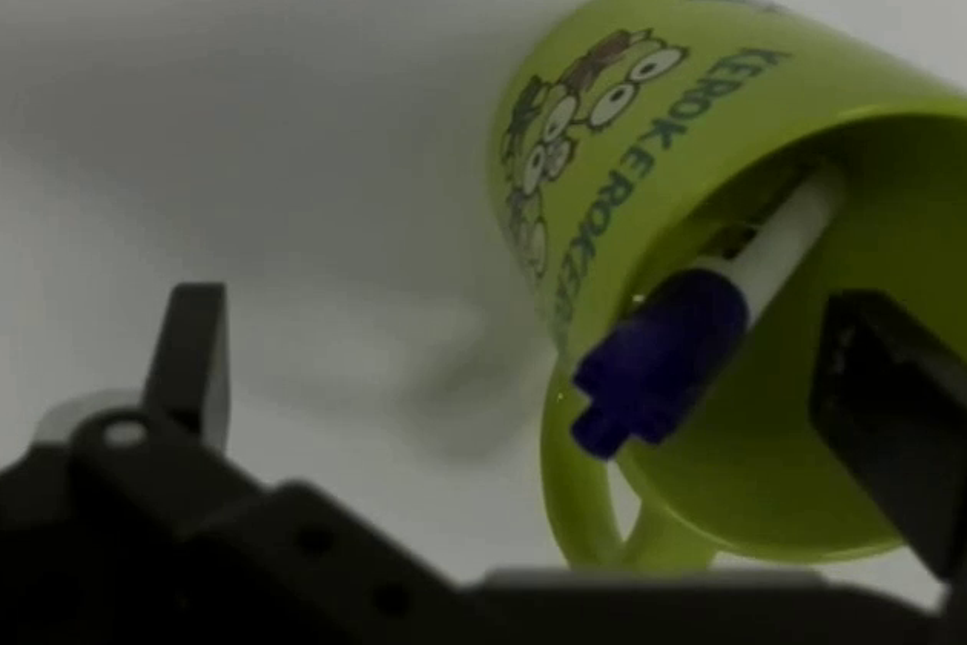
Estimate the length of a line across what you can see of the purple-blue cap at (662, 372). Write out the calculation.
Actual span ≈ 1.6 cm
Endpoints: (617, 324), (693, 404)
Span in the image = √((693 − 617)² + (404 − 324)²) = 110 px
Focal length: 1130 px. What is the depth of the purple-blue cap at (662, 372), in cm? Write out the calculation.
Depth = focal length × actual span ÷ span in the image = 1130 × 1.6 ÷ 110 = 16.4 cm
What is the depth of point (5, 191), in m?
0.261
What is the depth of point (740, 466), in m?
0.207
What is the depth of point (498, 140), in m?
0.254
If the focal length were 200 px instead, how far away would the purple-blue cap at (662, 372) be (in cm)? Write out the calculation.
Depth = focal length × actual span ÷ span in the image = 200 × 1.6 ÷ 110 = 2.9 cm
